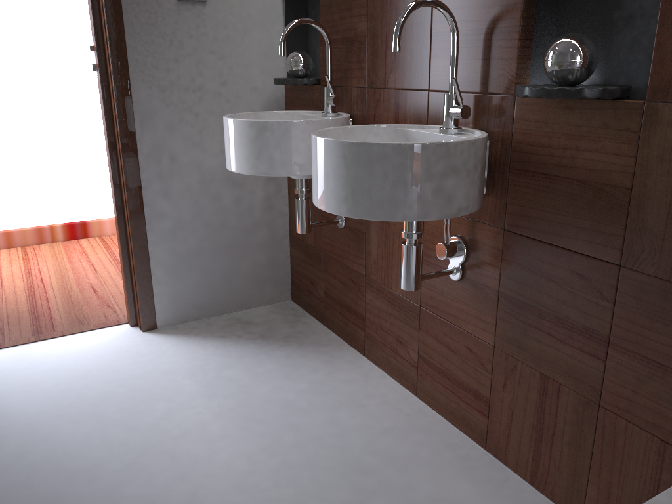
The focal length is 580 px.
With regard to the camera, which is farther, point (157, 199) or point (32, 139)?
point (32, 139)

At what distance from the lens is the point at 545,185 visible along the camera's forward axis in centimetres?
129

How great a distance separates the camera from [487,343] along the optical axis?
1539 millimetres

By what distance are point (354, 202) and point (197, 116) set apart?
120cm

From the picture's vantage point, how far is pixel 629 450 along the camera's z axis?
1.21 meters

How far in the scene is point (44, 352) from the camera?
219 cm

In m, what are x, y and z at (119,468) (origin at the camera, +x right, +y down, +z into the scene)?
(-0.58, 0.58, 1.55)

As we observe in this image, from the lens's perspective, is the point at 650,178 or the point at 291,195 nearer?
the point at 650,178

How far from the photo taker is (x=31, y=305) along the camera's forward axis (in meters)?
2.62

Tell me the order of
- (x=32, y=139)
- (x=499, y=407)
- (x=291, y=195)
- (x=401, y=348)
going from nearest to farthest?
(x=499, y=407)
(x=401, y=348)
(x=291, y=195)
(x=32, y=139)

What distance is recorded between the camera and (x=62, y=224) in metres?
3.55

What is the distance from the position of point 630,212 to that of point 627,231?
0.04 metres

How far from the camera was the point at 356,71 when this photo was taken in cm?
189

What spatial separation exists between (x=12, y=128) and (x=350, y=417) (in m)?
2.71

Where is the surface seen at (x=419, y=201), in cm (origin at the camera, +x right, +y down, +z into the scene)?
(18, -11, 123)

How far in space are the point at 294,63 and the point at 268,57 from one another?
20 centimetres

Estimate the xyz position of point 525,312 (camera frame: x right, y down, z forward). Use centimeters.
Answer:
(46, 14, 140)

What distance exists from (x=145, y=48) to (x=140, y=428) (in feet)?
4.28

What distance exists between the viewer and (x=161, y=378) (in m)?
2.00

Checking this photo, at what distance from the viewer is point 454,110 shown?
141 centimetres

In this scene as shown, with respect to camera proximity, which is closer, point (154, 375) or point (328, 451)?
point (328, 451)

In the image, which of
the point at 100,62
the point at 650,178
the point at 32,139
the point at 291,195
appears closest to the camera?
the point at 650,178

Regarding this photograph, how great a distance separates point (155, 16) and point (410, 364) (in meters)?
1.50
